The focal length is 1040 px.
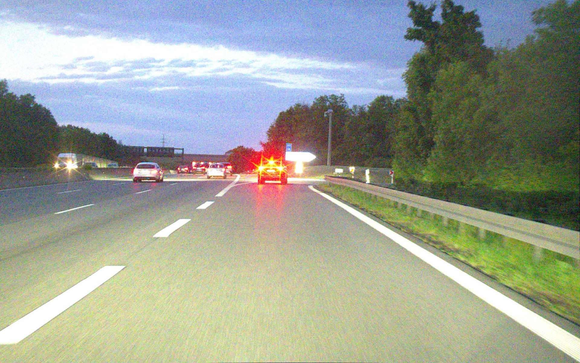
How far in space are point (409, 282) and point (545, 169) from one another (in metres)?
14.6

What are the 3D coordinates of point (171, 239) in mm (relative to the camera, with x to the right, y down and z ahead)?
(-2231, 1161, 19807)

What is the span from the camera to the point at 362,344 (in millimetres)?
8566

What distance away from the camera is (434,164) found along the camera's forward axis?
43.3 m

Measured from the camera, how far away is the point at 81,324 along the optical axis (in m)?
9.49

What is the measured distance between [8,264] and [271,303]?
18.1 feet

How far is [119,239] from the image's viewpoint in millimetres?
19685

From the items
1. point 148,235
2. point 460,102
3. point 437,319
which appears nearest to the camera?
point 437,319

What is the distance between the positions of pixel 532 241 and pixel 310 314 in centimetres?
493

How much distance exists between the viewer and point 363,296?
11.4 m

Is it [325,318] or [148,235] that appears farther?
[148,235]

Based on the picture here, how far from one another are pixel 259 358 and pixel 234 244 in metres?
10.4

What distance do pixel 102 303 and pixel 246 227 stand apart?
39.9 feet

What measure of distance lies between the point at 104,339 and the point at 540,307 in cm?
452

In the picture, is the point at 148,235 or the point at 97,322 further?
the point at 148,235

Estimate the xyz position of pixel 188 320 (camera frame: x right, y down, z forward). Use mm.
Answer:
(-949, 1344, 9843)

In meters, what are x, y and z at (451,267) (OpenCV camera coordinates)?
(2.31, 1.25, 14.60)

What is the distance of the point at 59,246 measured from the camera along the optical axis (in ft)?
58.4

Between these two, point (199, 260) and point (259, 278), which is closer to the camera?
point (259, 278)

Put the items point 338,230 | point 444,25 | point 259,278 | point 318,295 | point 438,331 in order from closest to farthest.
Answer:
point 438,331
point 318,295
point 259,278
point 338,230
point 444,25

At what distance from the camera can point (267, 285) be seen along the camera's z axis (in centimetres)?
1250

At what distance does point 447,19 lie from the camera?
44.3 metres

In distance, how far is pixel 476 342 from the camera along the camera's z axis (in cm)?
868
